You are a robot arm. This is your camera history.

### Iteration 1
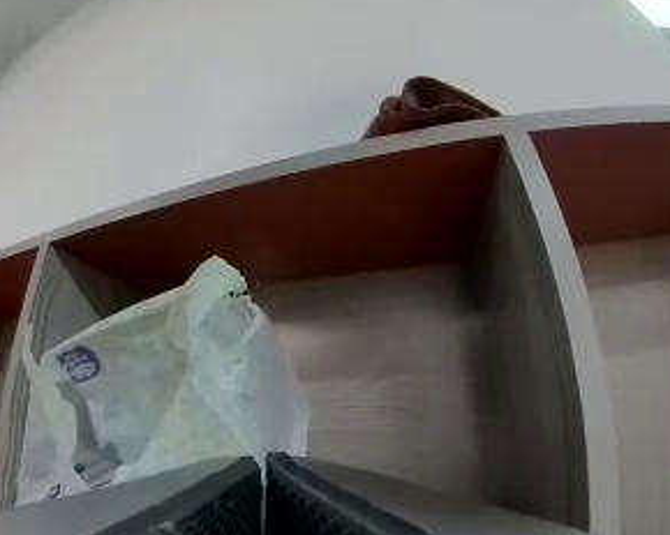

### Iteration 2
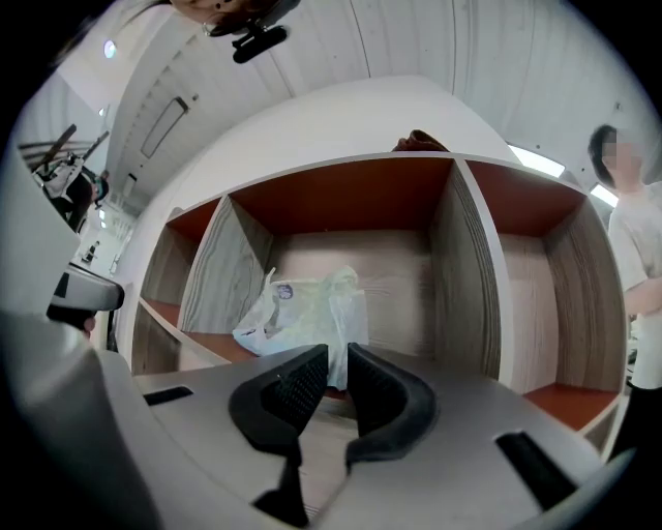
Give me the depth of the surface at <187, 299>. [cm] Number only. 14.9
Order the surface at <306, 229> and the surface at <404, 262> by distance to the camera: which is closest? surface at <404, 262>
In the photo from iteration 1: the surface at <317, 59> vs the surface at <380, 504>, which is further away surface at <317, 59>
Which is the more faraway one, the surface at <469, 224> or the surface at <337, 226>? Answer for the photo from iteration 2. surface at <337, 226>
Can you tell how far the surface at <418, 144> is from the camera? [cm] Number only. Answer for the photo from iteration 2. 12.4
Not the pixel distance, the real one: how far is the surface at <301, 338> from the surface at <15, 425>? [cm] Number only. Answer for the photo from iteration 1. 21.7
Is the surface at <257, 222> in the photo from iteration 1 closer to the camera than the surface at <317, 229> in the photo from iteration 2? yes
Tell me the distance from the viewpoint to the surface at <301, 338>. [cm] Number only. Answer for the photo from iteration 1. 27.3
